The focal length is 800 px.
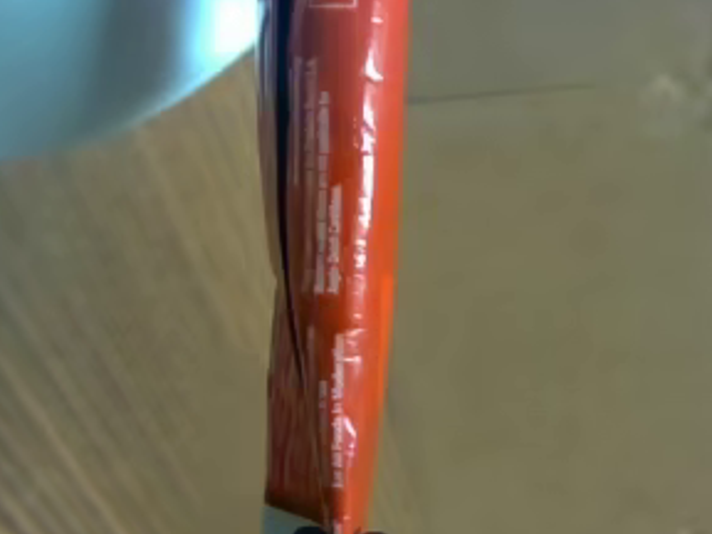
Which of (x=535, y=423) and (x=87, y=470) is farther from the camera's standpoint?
(x=535, y=423)

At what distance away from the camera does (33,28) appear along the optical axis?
0.11 metres

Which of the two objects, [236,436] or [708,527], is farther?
[708,527]

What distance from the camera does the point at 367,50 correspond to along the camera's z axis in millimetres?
84

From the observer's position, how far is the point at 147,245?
190 mm

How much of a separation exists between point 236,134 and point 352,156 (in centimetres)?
14.2

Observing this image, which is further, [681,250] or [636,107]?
[681,250]

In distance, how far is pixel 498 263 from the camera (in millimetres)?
285

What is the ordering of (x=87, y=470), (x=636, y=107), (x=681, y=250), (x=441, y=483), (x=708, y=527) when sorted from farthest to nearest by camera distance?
(x=441, y=483), (x=708, y=527), (x=681, y=250), (x=636, y=107), (x=87, y=470)

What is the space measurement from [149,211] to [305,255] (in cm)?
11.5

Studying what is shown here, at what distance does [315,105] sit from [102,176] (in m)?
0.11

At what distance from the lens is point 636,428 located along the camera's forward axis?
0.998ft

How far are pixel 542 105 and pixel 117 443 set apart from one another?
15.5 cm

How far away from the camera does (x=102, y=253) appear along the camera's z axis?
17.8cm

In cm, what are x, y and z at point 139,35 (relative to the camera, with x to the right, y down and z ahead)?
(-3.1, -3.3, 11.3)

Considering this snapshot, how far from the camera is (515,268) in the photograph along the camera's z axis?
0.28m

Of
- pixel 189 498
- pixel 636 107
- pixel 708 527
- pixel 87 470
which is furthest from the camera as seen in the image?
pixel 708 527

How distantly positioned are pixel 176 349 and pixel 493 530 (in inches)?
9.02

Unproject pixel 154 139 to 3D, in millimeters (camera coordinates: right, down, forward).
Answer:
(-48, -30, 192)

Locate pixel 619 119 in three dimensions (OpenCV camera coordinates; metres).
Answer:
(0.078, -0.043, 0.237)

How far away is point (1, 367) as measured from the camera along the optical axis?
0.15 m

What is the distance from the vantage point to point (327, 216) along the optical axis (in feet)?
0.28

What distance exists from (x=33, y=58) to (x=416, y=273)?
0.20 meters
